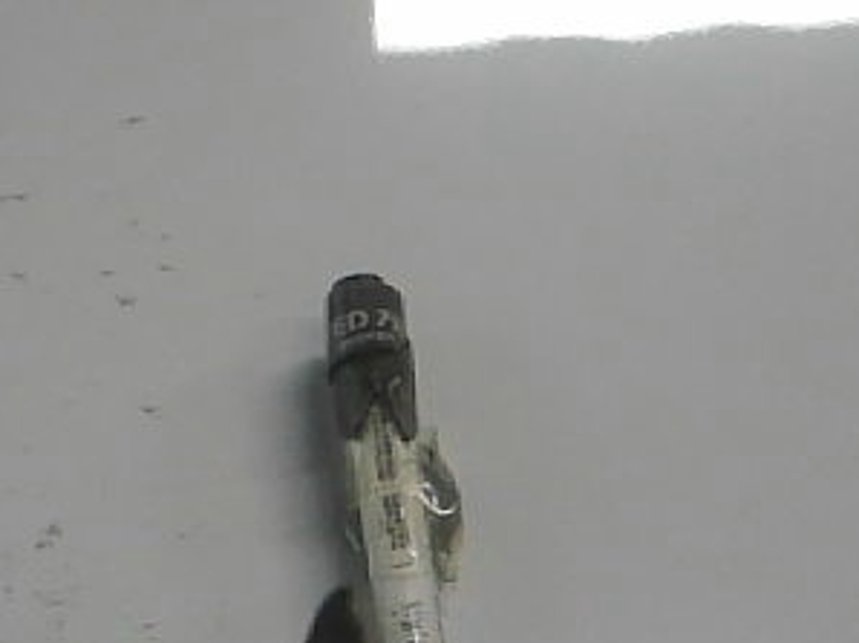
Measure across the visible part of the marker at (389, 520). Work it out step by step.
Real size ≈ 2.8 cm
Opposite edges: (352, 526), (460, 511)
Size in the image = √((460 − 352)² + (526 − 511)²) = 109 px
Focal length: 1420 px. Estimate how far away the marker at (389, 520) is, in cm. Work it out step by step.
Distance from the camera = focal length × real size ÷ size in the image = 1420 × 2.8 ÷ 109 = 36.5 cm
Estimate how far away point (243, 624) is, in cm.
34.9
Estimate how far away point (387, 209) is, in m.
0.379
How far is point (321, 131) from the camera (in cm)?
38.3
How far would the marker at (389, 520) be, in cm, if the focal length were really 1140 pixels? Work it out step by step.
Distance from the camera = focal length × real size ÷ size in the image = 1140 × 2.8 ÷ 109 = 29.3 cm
